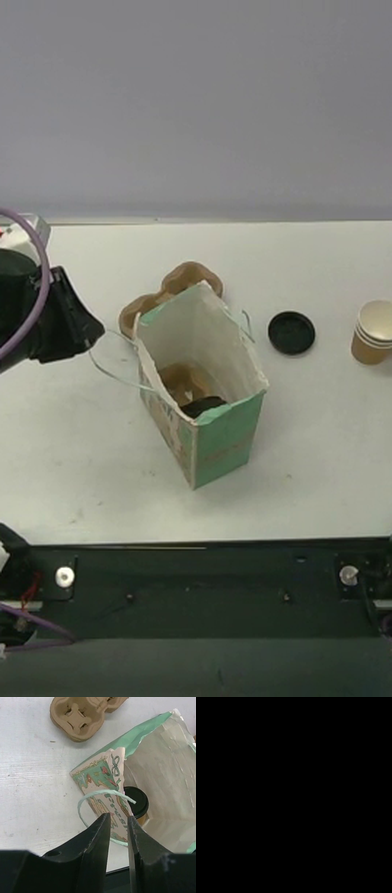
Prompt: Compute the distance between the fingertips and the open green paper bag at pixel [178, 776]. (in cm) Round it. Use a full sentence.
Response: The open green paper bag at pixel [178, 776] is located 24 cm from the end effector's fingertips.

Prompt: Estimate how much forward motion is left before the fingertips come level with the takeout coffee at pixel [140, 798]. (in cm) Round it. Use a full sentence.
Response: The fingertips would draw even with the takeout coffee at pixel [140, 798] after a forward move of 18 cm.

Prompt: Relative to the hand, does the takeout coffee at pixel [140, 798] fall on the left or right? Use a full sentence.
Response: To center on the takeout coffee at pixel [140, 798], the arm must translate right.

